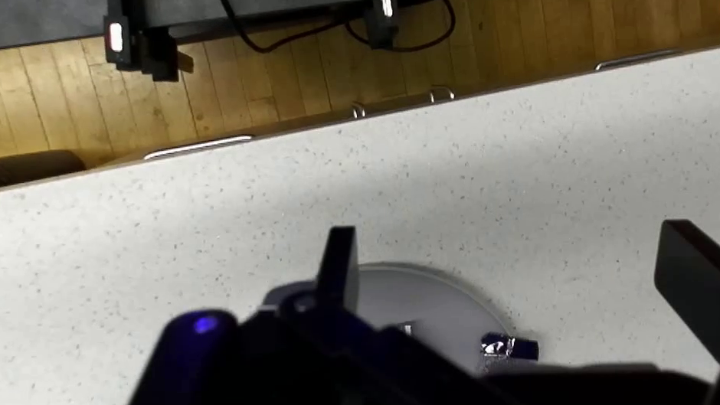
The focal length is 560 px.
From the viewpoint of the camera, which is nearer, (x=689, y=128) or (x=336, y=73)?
(x=689, y=128)

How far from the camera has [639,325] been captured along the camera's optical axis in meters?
0.460

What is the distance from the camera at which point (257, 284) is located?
0.415 m

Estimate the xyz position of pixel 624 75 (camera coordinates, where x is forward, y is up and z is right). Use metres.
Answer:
(0.415, 0.098, 0.205)

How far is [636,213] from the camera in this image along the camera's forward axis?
1.443ft

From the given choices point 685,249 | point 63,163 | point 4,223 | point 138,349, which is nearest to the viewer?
point 685,249

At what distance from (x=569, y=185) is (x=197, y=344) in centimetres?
38.1

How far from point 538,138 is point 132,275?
12.22 inches

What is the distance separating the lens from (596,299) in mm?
451

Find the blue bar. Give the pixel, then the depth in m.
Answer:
(509, 347), 0.431 m

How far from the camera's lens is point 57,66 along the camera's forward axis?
1.183 metres

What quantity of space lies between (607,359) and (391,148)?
0.260 m

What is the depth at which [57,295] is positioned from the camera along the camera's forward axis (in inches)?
15.76

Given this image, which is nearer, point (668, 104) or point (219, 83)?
point (668, 104)

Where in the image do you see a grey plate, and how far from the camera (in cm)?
(436, 288), 42.3 cm

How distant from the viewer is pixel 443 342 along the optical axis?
0.439 metres

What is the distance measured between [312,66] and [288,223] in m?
0.897

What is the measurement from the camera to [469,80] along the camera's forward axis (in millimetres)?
1295

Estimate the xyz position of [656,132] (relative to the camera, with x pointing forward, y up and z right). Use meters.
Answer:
(0.428, 0.056, 0.236)
